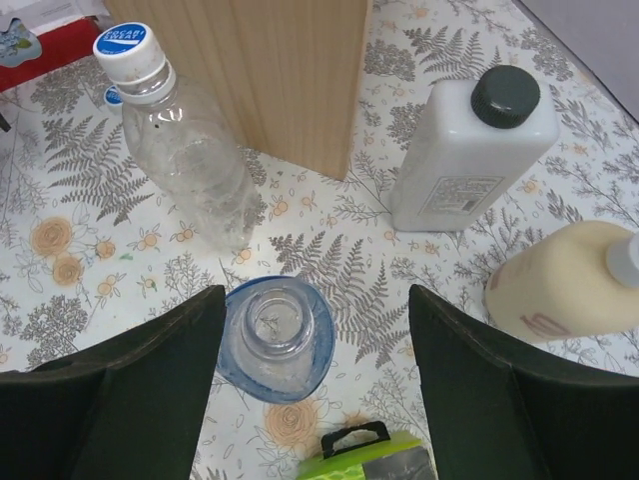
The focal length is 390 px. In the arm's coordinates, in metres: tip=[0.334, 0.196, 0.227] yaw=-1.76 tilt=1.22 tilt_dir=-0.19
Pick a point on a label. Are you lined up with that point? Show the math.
Label: at (455, 195)
Where the gripper would land if it went straight down: (316, 309)
Error right in the image ≈ 0.106 m
Error up in the image ≈ 0.106 m
Image right, in the arm's axes = (cos(yaw), sin(yaw)) = (cos(-1.76), sin(-1.76)) = (-0.188, -0.982)
Image up, in the arm's axes = (-sin(yaw), cos(yaw)) = (0.982, -0.188)
Move = error right * image right + error up * image up = 0.106 * (-0.188, -0.982) + 0.106 * (0.982, -0.188) = (0.084, -0.124) m
Target = tip + move = (0.334, 0.196) + (0.084, -0.124) = (0.418, 0.072) m
Length of the move = sqrt(0.084^2 + (-0.124)^2) = 0.150 m
Lined up (within 0.02 m)? 0.150 >= 0.02, so no
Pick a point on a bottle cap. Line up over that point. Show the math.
Bottle cap: at (506, 94)
Where the gripper would land if it went straight down: (316, 309)
Error right in the image ≈ 0.108 m
Error up in the image ≈ 0.122 m
Image right, in the arm's axes = (cos(yaw), sin(yaw)) = (cos(-1.76), sin(-1.76)) = (-0.188, -0.982)
Image up, in the arm's axes = (-sin(yaw), cos(yaw)) = (0.982, -0.188)
Move = error right * image right + error up * image up = 0.108 * (-0.188, -0.982) + 0.122 * (0.982, -0.188) = (0.099, -0.129) m
Target = tip + move = (0.334, 0.196) + (0.099, -0.129) = (0.433, 0.067) m
Length of the move = sqrt(0.099^2 + (-0.129)^2) = 0.163 m
Already lined up (within 0.02 m)? 0.163 >= 0.02, so no
